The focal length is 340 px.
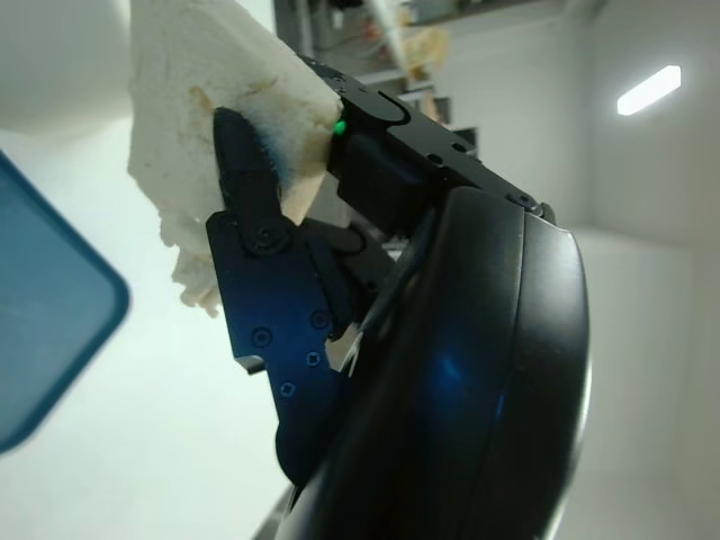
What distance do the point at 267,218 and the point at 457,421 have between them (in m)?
0.06

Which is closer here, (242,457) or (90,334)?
(90,334)

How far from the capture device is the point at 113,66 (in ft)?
0.67

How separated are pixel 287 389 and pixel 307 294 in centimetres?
2.1

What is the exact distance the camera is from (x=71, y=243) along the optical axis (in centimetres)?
29.9

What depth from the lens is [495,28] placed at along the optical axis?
4514mm

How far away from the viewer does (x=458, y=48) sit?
14.876 ft

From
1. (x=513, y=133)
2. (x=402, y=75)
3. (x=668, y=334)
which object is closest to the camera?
(x=402, y=75)

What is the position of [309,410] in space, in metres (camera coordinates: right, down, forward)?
(-0.008, 0.030, 0.070)

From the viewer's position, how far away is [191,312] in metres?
0.43

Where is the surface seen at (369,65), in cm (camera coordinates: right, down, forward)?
(17.4, -158.6, 269.6)

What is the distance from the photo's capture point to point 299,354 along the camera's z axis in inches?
2.88

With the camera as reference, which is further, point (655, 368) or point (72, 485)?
point (655, 368)

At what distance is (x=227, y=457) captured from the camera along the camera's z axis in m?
0.49

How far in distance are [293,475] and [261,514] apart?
630 millimetres

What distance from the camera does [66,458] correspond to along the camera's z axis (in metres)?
0.29

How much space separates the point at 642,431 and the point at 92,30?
4271 mm

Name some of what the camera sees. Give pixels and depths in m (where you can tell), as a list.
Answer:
- slice (209, 134)
- tray (45, 338): 0.279 m
